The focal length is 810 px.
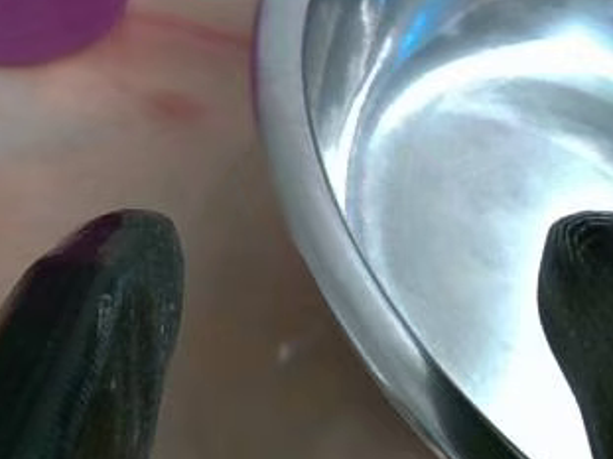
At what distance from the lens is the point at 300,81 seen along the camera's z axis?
126 mm

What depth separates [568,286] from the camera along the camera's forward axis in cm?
9.8

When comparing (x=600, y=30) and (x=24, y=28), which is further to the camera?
(x=600, y=30)

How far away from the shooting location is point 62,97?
6.67 inches

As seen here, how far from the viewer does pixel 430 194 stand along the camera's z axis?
17.6cm

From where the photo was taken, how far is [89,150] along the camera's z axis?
163 mm

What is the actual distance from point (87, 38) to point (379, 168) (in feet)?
0.229

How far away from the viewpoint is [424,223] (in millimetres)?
171

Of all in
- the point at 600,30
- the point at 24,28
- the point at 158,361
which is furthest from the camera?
the point at 600,30

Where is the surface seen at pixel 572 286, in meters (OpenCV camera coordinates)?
(0.032, 0.007, 0.096)

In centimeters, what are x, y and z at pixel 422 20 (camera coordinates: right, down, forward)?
(2.6, -4.7, 17.8)

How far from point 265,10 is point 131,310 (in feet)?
0.236

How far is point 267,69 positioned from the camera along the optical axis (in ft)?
0.413

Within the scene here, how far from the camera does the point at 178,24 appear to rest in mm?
190

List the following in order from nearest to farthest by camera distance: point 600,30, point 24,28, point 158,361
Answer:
point 158,361 < point 24,28 < point 600,30

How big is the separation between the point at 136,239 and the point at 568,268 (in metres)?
0.051

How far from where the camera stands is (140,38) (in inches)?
7.28

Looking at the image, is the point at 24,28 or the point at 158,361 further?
the point at 24,28

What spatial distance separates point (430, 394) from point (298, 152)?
0.039m

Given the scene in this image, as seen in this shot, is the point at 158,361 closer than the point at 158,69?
Yes

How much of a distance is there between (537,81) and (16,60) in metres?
0.123

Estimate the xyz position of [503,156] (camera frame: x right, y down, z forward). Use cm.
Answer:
(4.7, -1.7, 18.9)
